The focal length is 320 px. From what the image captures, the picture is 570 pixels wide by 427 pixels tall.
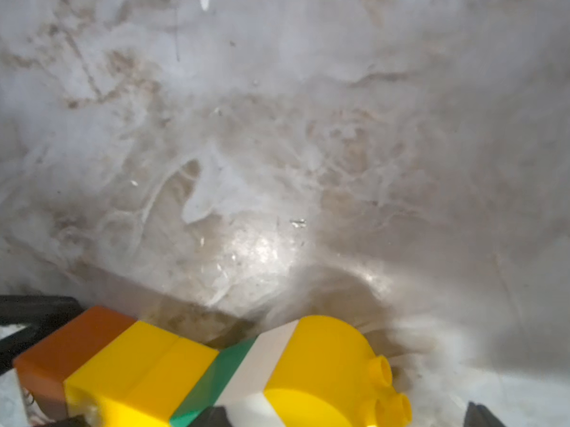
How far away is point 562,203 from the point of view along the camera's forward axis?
0.237 ft

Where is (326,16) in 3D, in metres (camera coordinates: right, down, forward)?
(0.011, -0.046, 0.083)

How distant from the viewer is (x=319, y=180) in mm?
97

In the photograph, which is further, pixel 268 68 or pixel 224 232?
pixel 224 232

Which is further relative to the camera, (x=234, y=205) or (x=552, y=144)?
(x=234, y=205)

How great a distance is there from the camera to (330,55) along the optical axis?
0.09 m

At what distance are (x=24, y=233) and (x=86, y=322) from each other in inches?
1.67

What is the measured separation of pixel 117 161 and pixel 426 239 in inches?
4.10

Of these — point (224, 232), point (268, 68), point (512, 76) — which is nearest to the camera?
point (512, 76)

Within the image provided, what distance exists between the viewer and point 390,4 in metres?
0.08

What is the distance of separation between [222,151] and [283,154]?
0.02 m

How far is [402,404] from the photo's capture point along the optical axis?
3.46 inches

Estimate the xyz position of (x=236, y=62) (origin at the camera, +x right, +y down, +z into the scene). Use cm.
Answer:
(-1.2, -3.8, 9.6)

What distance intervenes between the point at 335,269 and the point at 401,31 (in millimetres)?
65

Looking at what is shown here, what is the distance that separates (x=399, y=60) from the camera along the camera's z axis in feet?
0.26

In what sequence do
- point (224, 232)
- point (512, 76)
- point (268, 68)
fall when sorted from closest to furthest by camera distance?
point (512, 76) < point (268, 68) < point (224, 232)

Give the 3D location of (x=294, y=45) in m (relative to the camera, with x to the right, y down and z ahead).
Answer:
(0.004, -0.041, 0.088)

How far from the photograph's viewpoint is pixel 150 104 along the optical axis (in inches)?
4.34

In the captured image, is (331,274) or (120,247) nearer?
(331,274)

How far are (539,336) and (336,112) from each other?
0.291ft

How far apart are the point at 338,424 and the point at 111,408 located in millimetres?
78

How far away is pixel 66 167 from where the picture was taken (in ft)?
0.43

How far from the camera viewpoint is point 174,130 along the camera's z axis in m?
0.11
